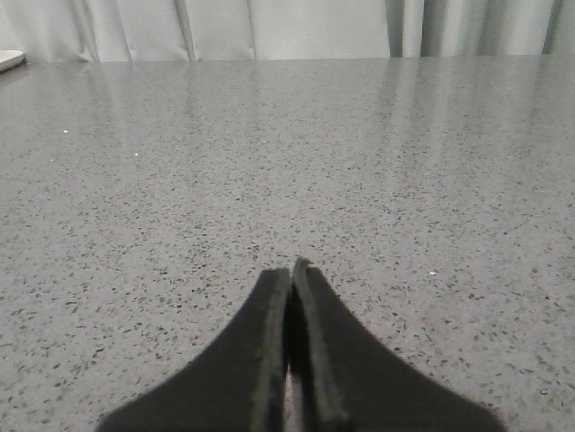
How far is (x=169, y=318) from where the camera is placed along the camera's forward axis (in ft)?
0.67

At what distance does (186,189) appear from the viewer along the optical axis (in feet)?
1.02

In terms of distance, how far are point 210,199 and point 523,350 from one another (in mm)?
196

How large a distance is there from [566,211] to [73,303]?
0.28 meters

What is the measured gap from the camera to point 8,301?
0.22m

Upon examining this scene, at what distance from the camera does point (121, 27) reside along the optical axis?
63.3 centimetres

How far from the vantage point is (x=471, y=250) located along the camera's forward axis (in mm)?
241

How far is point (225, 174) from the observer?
328 mm

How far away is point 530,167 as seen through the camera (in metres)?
0.32

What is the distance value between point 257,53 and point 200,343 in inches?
21.43

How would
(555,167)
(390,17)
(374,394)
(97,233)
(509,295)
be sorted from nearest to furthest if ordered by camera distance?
1. (374,394)
2. (509,295)
3. (97,233)
4. (555,167)
5. (390,17)

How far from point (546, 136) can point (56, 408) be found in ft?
1.26

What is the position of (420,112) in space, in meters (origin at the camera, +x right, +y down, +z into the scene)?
(0.129, -0.101, 0.433)

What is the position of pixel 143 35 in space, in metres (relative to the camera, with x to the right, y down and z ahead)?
(-0.206, -0.258, 0.634)

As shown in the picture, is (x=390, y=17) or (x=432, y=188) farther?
(x=390, y=17)

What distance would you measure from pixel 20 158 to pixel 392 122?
31.8 cm

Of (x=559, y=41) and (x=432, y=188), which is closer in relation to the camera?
(x=432, y=188)

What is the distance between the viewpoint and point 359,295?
21.4cm

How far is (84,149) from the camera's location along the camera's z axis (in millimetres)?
376

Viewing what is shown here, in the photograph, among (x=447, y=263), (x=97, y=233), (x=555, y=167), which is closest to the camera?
(x=447, y=263)

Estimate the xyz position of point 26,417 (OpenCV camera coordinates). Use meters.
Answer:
(-0.093, 0.072, 0.165)

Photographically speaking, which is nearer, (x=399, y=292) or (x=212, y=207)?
(x=399, y=292)

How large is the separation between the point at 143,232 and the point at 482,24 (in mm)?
604
